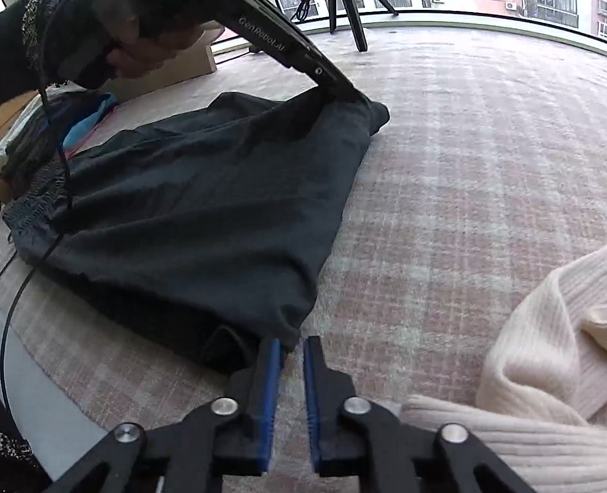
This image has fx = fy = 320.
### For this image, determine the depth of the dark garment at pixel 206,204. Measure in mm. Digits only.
214

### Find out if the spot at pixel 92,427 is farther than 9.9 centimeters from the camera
Yes.

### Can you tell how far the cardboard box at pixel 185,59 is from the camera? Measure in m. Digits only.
0.545

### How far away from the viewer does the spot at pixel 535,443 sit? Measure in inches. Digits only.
2.8

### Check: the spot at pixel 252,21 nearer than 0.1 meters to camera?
No.

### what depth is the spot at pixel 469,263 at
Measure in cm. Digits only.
15.9

